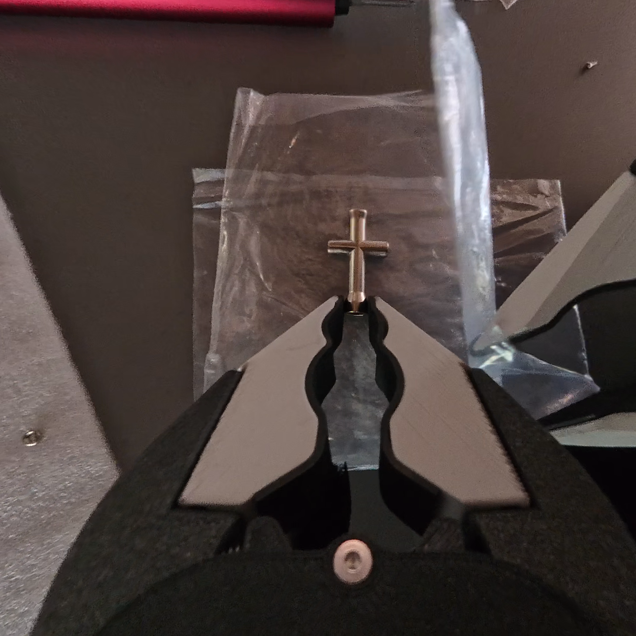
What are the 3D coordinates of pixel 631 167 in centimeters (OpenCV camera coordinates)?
(7.7, -3.6, 7.9)

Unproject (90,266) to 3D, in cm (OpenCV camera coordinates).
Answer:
(-8.8, -1.9, 15.5)

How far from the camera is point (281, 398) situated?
3.38 inches

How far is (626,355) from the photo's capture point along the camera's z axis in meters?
0.154

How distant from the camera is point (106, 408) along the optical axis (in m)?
0.146

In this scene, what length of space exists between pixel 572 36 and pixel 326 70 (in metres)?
0.137

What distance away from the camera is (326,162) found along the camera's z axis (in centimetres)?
16.4

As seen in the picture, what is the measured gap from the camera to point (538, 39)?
179 mm

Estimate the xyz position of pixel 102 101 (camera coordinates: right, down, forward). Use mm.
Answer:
(-88, -90, 166)

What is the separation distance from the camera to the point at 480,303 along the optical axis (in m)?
0.154

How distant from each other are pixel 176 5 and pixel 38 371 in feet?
0.521

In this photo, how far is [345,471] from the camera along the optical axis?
0.144 meters

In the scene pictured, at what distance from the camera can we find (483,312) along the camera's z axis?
0.503 feet

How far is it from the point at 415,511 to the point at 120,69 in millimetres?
204

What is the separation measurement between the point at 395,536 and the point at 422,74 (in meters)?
0.214

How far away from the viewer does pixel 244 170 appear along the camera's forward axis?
16.3 cm
